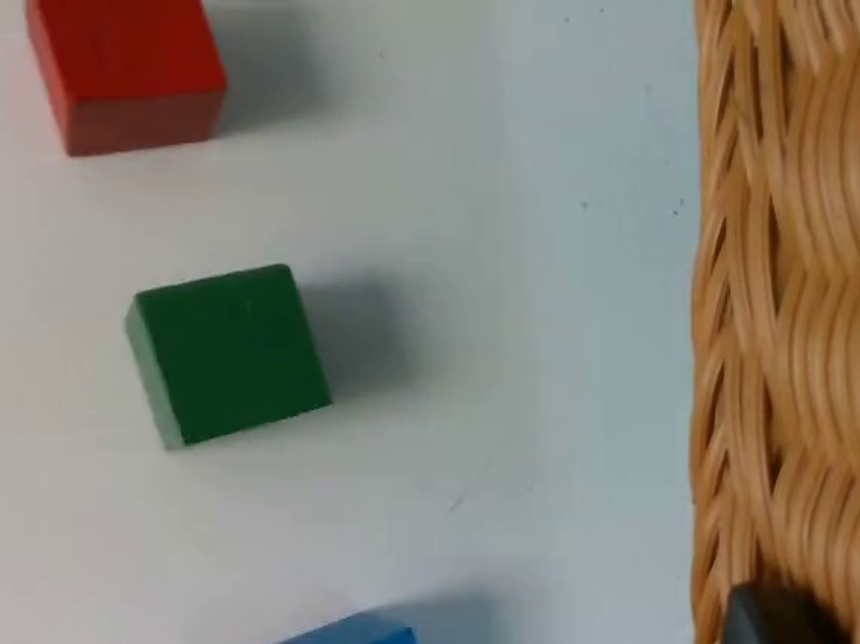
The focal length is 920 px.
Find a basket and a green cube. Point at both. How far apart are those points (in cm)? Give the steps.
Basket: pixel (830, 300), depth ≈ 9.6 cm
Green cube: pixel (222, 346), depth ≈ 29.4 cm
Difference in the image plane ≈ 12.0 cm
Depth difference = 29.4 - 9.6 = 19.8 cm
Distance = √(difference in the image plane² + depth difference²) = √(12.0² + 19.8²) = 23.2 cm
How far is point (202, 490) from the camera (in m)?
0.334
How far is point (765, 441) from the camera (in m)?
0.110
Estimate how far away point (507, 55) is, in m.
0.420
